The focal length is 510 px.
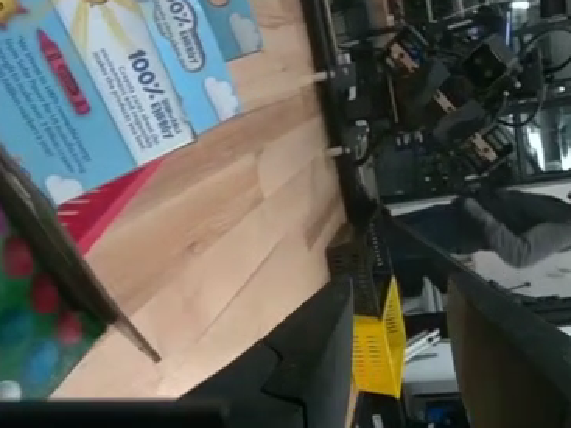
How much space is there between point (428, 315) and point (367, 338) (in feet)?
0.65

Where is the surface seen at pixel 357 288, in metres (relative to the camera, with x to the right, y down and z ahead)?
(0.091, 0.093, 0.625)

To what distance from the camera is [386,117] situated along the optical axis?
2.385ft

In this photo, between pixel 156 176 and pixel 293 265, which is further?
pixel 293 265

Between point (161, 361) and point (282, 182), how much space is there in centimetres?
23.4

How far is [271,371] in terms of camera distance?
0.216 feet

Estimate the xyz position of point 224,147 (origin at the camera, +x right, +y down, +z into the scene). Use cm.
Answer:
(-4.3, -4.9, 38.1)

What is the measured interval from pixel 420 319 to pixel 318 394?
77.5 cm

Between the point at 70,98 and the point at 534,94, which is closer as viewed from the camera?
the point at 70,98

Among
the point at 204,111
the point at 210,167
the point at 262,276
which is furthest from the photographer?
the point at 262,276

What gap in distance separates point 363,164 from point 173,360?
512 millimetres

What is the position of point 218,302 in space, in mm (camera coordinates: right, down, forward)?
(-42, 58, 342)

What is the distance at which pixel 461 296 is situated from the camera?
0.09 meters

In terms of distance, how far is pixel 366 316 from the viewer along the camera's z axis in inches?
25.14

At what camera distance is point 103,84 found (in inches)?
6.20

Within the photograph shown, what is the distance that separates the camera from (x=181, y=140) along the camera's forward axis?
17.4 centimetres

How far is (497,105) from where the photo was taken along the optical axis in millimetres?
549

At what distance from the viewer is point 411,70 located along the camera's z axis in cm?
56.5

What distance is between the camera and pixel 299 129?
54.4 centimetres

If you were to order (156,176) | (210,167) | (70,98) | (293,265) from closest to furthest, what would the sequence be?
(70,98) < (156,176) < (210,167) < (293,265)

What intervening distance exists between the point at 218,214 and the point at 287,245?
119 mm

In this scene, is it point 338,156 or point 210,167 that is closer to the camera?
point 210,167

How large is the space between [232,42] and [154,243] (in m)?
0.20
